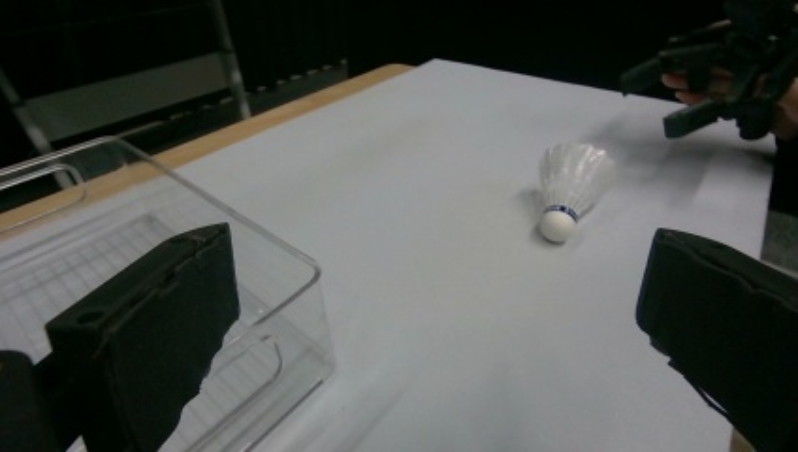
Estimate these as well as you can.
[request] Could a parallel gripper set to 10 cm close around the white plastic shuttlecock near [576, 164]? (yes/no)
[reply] Yes
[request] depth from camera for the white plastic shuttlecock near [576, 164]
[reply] 33 cm
